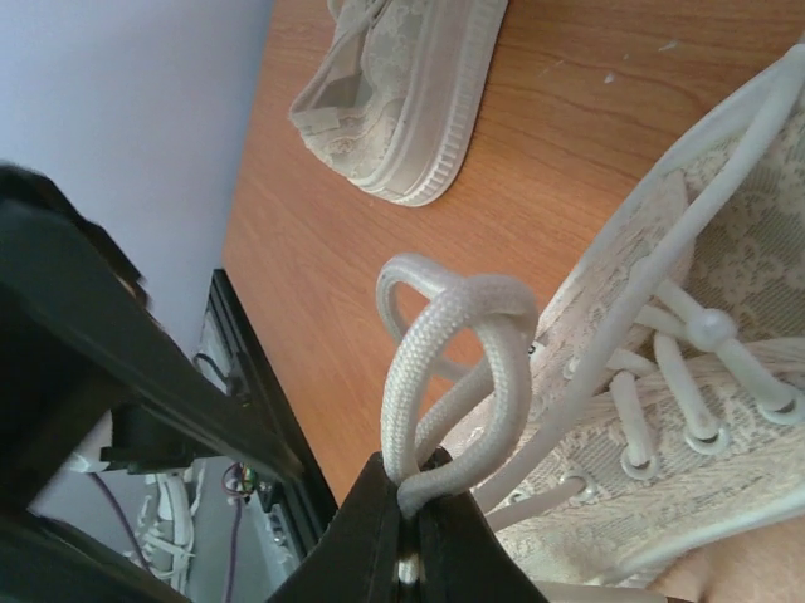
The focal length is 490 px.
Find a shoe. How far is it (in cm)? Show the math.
Location: (386, 112)
Edges: (320, 66), (477, 109)
Size in pixels = √((477 - 320)² + (109 - 66)²) = 163 px
Real size ≈ 9.0 cm
Depth = focal length × real size / size in pixels = 490 × 9.0 / 163 = 27.1 cm
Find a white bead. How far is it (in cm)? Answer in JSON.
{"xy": [711, 327], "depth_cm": 10.7}
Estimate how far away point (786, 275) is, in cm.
11.7
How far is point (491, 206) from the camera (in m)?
0.26
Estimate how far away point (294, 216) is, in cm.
48.2
